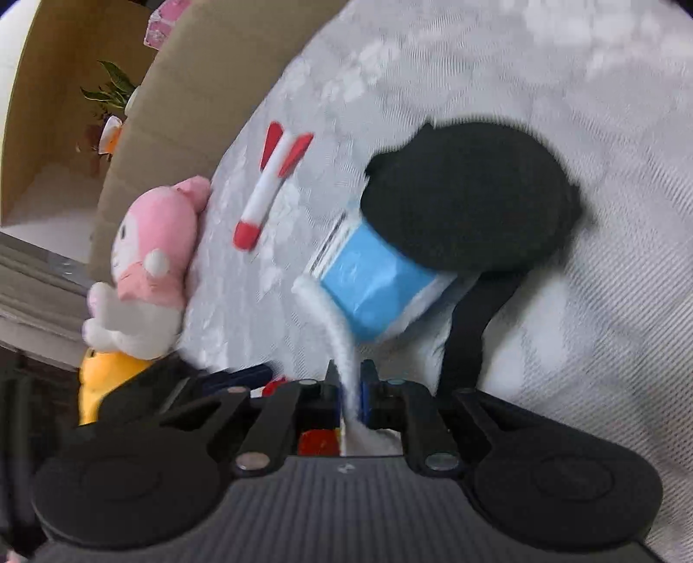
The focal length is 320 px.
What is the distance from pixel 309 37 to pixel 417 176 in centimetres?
69.2

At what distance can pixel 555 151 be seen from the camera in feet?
0.451

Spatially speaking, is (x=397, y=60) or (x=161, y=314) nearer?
(x=397, y=60)

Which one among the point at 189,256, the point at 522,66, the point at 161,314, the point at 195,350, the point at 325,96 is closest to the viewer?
the point at 522,66

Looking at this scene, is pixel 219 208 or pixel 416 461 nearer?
pixel 416 461

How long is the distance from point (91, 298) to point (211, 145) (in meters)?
0.526

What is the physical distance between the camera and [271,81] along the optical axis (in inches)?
25.67

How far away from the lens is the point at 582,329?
0.113m

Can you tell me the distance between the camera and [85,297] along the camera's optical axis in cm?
149.5

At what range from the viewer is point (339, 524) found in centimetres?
4.1

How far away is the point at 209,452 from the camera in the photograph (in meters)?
0.058

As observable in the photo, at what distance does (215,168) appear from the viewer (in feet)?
2.676

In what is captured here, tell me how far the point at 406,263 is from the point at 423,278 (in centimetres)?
1.1

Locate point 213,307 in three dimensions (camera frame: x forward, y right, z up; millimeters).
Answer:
(468, -208, -20)

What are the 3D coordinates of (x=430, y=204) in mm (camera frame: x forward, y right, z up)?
(151, 41, 44)

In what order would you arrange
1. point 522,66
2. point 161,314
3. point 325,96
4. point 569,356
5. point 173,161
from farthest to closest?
point 173,161 → point 161,314 → point 325,96 → point 522,66 → point 569,356

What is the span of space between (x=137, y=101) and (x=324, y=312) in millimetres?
884

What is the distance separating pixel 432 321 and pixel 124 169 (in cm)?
98.5

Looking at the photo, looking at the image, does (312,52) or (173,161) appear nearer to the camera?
(312,52)

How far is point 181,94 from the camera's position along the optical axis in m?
0.623

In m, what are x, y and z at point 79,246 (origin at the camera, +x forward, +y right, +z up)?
(1.039, -1.176, 0.212)

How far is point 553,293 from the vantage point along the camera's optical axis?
0.417 feet

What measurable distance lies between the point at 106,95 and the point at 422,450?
1401mm
